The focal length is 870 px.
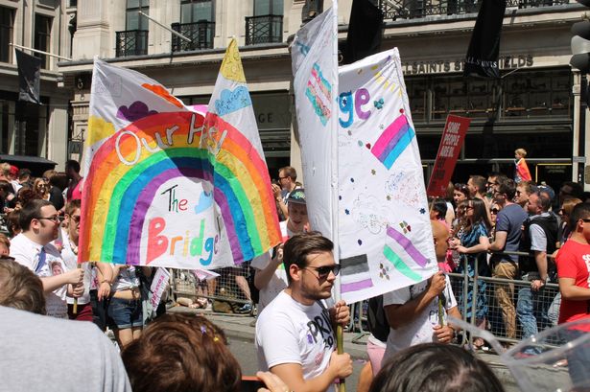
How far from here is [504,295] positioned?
9719 mm

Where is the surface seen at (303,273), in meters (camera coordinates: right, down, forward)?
(0.04, 0.40, 4.48)

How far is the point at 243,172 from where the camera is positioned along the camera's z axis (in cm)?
565

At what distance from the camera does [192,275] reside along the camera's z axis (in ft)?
43.7

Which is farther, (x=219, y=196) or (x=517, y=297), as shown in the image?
(x=517, y=297)

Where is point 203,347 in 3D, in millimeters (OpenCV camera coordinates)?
(-246, 408, 2348)

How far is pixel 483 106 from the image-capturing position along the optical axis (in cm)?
2078

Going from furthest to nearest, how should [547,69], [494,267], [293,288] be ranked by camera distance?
[547,69], [494,267], [293,288]

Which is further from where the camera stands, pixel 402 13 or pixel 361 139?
pixel 402 13

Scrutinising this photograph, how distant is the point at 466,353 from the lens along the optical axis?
6.88 feet

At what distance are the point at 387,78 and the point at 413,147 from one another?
0.46 metres

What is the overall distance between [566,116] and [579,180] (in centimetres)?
193

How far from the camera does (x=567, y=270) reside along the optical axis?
620cm

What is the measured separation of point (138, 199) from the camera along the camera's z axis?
596cm

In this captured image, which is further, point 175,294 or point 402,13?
point 402,13

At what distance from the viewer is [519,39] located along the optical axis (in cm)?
2020

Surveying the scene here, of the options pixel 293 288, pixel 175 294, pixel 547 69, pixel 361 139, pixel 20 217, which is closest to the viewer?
pixel 293 288

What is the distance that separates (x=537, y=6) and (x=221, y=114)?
52.0 ft

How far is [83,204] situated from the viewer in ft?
18.9

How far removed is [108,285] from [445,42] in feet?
49.9

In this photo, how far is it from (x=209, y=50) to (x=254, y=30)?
1.70 metres

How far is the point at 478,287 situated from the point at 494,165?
10998mm

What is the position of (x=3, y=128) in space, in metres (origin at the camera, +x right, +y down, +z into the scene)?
(-13.43, -3.09, 40.12)
